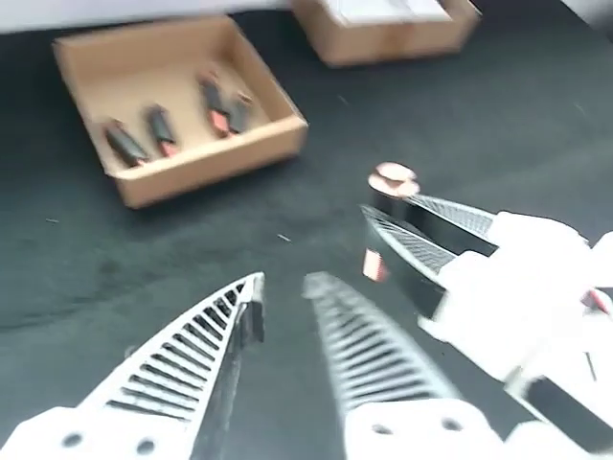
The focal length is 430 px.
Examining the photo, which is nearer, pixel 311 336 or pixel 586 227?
pixel 311 336

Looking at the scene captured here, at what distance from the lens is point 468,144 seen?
504 mm

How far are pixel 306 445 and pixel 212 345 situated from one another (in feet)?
0.760

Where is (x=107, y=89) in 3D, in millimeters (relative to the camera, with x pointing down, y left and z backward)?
(-134, 187, -431)

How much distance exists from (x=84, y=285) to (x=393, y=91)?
1.319 feet

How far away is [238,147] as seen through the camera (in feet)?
1.274

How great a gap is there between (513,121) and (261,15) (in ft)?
1.139

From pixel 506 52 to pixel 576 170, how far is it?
0.226 meters

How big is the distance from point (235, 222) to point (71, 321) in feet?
0.477

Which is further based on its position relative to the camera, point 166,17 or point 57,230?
point 166,17

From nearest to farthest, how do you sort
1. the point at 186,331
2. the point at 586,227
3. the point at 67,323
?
the point at 186,331, the point at 67,323, the point at 586,227

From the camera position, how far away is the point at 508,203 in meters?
0.462

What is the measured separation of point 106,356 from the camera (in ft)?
0.990

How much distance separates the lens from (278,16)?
567mm

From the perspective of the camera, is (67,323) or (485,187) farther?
(485,187)

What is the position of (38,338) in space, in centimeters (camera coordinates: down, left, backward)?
(7.8, 17.7, -30.0)

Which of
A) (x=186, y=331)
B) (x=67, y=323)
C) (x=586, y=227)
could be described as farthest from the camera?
(x=586, y=227)

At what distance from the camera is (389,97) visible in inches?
20.61

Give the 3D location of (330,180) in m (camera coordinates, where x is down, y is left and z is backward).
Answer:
(-0.044, -0.034, -0.431)

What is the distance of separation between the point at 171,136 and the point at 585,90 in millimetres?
594

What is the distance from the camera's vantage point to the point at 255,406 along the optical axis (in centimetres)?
30.2

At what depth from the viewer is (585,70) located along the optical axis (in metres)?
0.666

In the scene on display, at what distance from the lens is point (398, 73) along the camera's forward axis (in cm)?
55.6
